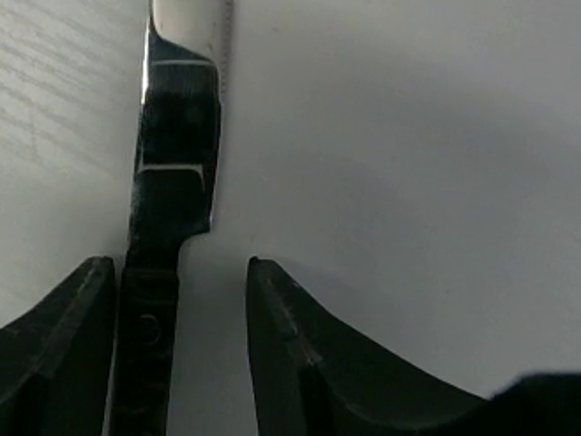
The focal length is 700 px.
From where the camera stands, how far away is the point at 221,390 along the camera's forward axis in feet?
0.521

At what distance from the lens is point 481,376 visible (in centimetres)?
17.1

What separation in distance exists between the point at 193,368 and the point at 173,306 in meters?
0.017

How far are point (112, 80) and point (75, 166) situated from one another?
0.80 inches

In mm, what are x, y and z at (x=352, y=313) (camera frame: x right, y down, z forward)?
(13, 21, 162)

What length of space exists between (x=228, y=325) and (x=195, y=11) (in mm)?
69

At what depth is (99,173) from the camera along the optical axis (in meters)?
0.147

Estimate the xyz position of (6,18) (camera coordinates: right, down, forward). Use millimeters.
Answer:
(-60, -42, 138)

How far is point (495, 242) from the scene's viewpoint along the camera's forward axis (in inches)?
6.56

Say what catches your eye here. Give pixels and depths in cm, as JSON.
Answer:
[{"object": "steak knife", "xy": [188, 53], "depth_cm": 14.4}]

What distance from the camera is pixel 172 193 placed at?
5.80 inches

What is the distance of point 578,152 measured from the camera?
168 millimetres

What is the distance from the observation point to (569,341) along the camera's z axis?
17.4 cm

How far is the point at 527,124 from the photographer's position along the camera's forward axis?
0.164 meters

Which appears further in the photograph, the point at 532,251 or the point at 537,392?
the point at 532,251

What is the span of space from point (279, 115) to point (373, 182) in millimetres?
26

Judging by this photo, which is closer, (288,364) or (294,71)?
(288,364)

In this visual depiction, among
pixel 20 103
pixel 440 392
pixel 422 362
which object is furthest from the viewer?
pixel 422 362
